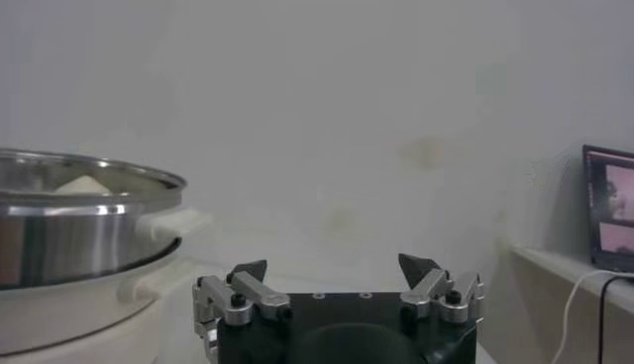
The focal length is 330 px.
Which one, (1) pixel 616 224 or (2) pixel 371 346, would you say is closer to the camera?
(2) pixel 371 346

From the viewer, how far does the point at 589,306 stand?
529 millimetres

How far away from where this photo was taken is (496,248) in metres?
0.74

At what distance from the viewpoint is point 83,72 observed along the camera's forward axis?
67.3 cm

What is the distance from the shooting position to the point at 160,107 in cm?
68.5

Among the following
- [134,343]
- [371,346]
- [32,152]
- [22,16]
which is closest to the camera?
[371,346]

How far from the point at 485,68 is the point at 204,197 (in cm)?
66.1

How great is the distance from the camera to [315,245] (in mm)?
711

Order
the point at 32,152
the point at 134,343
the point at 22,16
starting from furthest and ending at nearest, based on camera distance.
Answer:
the point at 22,16 → the point at 32,152 → the point at 134,343

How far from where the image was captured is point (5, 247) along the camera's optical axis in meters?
0.24

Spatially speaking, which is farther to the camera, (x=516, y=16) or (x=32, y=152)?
(x=516, y=16)

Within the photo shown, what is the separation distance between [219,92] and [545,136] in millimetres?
720

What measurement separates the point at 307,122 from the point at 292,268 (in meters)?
0.32

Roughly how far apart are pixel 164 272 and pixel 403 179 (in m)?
0.52

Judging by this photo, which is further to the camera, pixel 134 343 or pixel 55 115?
pixel 55 115

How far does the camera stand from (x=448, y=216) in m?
0.73

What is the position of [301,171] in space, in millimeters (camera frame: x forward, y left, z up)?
(697, 40, 30)

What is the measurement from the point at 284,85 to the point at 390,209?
0.35 meters

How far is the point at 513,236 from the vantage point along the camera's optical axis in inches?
29.32

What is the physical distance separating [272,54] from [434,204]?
1.543 feet

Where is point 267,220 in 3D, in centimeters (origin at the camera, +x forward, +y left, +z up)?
(70.0, 11.2, -7.3)

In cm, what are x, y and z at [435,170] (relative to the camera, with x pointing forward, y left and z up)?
(71.5, -25.0, 3.3)

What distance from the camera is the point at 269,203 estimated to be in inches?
27.45
